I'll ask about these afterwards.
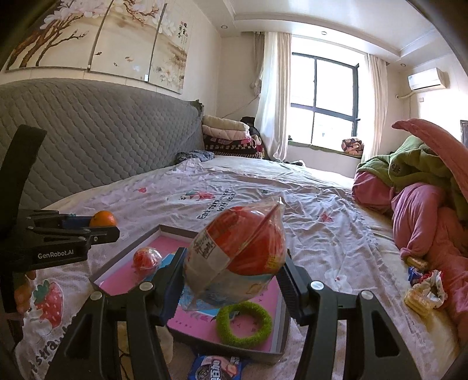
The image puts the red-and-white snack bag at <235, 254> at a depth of 3 inches.
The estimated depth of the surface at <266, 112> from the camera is 92 inches.
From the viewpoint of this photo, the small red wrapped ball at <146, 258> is 10 inches away.
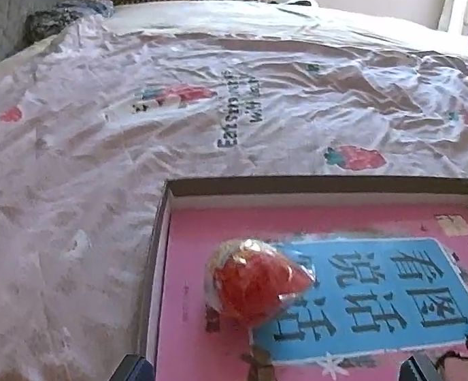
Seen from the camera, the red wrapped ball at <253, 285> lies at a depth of 9 inches.
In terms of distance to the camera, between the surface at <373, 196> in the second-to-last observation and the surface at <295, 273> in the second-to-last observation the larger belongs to the surface at <373, 196> in the second-to-last observation.
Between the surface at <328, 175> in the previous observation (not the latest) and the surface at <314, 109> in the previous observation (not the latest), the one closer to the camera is the surface at <328, 175> in the previous observation (not the latest).
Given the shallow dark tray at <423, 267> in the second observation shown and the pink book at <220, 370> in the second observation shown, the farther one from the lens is the shallow dark tray.
